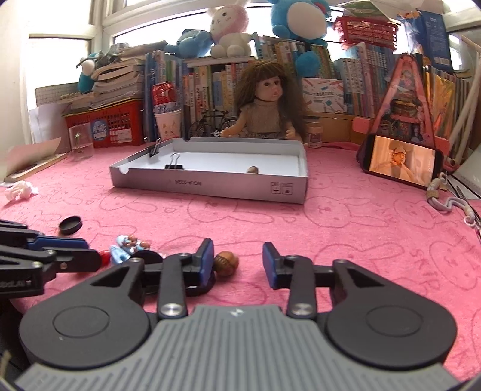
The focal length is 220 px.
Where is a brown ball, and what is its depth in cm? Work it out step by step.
Position in the image: (227, 263)
Edges: (226, 250), (226, 278)
Size in pixels = 278 - 250 = 28 px
Real size ~ 2.2 cm
Depth = focal length * real size / size in pixels = 220 * 2.2 / 28 = 17.3 cm
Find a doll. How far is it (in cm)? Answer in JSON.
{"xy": [265, 111], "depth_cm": 51.7}
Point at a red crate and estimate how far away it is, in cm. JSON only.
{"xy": [111, 126], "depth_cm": 66.0}
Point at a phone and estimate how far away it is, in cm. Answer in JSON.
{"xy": [401, 161], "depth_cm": 33.2}
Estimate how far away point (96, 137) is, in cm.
68.7
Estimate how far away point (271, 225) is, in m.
0.232
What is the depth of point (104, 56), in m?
0.633
